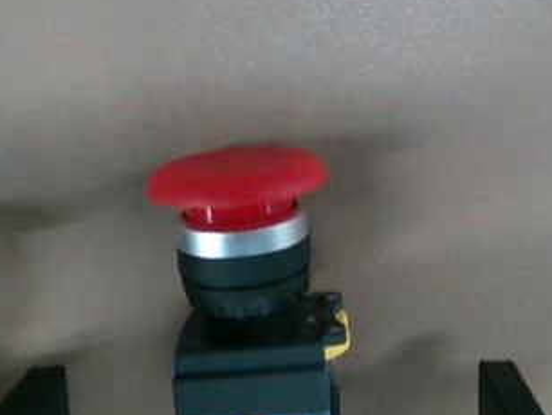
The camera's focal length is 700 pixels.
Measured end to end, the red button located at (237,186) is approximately 38 millimeters.
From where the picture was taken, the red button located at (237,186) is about 151 millimeters away.
